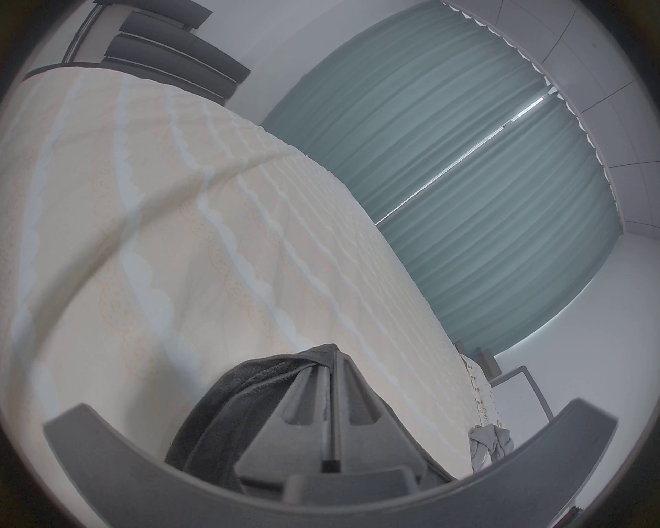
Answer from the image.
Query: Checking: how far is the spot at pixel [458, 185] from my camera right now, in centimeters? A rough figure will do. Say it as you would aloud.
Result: one hundred eight centimetres
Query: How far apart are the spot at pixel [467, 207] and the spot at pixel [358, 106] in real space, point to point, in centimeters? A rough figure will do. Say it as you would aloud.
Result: one hundred twenty-two centimetres
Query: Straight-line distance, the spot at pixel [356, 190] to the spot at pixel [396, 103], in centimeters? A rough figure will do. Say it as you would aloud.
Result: eighty-three centimetres
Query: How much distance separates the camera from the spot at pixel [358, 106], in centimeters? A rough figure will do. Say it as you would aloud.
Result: one hundred twenty centimetres
